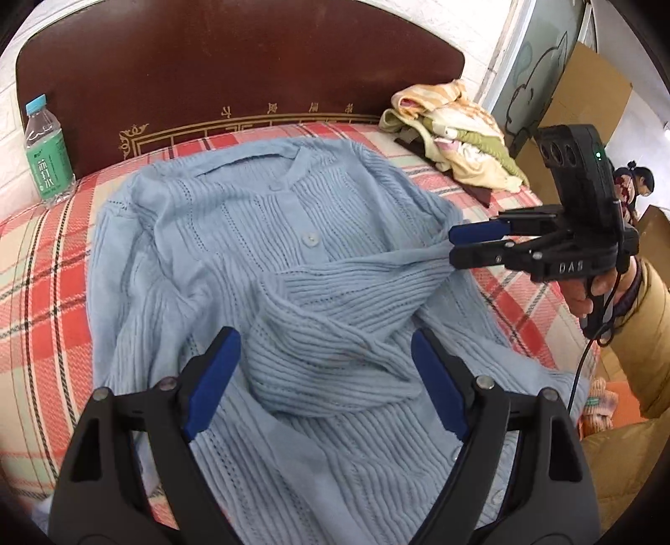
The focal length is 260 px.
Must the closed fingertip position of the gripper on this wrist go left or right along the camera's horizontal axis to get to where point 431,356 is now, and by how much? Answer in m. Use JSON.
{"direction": "right", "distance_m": 0.041}

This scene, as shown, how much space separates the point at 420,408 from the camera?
145 millimetres

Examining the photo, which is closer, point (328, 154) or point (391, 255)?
point (391, 255)

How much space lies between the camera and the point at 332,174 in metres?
0.281

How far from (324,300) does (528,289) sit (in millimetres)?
284

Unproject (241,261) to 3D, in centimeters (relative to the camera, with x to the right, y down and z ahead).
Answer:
(-6.2, -0.3, 18.4)

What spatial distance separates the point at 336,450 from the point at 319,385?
4.2 centimetres

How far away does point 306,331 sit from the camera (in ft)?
0.459

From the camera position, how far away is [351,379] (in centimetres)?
14.7

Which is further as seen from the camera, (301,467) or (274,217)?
(274,217)

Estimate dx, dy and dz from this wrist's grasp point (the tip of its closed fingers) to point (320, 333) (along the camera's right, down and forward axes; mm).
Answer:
(-3, 3, 11)

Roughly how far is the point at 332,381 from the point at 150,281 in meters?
0.137

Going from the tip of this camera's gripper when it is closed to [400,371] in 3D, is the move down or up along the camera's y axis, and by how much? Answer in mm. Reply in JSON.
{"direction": "down", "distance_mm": 34}

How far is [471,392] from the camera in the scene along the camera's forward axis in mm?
66

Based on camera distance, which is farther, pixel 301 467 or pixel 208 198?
pixel 208 198

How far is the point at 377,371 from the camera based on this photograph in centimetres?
15.4

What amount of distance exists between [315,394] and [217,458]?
0.069m

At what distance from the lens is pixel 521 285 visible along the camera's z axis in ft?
0.870

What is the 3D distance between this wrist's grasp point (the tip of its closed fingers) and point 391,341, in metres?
0.066

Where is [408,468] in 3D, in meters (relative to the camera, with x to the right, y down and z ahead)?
(0.052, 0.126, 0.118)

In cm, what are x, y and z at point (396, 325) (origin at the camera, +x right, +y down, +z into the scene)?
(5.0, 4.2, 17.3)

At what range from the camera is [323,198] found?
0.254m

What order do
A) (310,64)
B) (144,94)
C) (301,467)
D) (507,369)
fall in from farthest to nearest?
(310,64) > (144,94) > (507,369) > (301,467)

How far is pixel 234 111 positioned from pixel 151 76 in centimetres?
13.7

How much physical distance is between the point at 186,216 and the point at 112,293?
8.9 cm

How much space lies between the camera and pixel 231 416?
0.115 metres

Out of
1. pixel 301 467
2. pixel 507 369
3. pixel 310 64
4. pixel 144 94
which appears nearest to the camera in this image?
pixel 301 467
